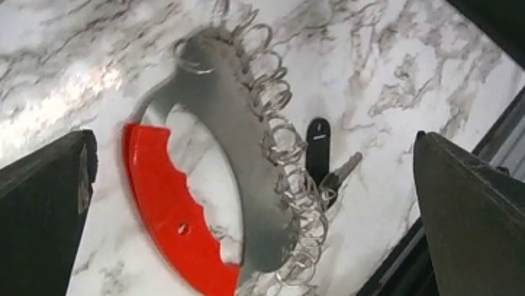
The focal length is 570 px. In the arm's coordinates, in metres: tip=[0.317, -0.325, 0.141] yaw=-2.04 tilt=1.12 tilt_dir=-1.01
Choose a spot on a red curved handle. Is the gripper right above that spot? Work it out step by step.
Red curved handle: at (174, 218)
Spot straight below the gripper: (49, 120)
Offset right in the picture: about 0.060 m
Offset up in the picture: about -0.050 m
Picture right, in the arm's axes = (cos(yaw), sin(yaw)) = (cos(-2.04), sin(-2.04)) = (-0.452, -0.892)
Picture up, in the arm's axes = (-sin(yaw), cos(yaw)) = (0.892, -0.452)
Move = offset right * picture right + offset up * picture up = 0.060 * (-0.452, -0.892) + (-0.050) * (0.892, -0.452) = (-0.072, -0.031) m
Target = tip + move = (0.317, -0.325) + (-0.072, -0.031) = (0.245, -0.356) m
Length of the move = sqrt((-0.072)^2 + (-0.031)^2) = 0.078 m
Lined up (within 0.02 m)? 0.078 >= 0.02, so no
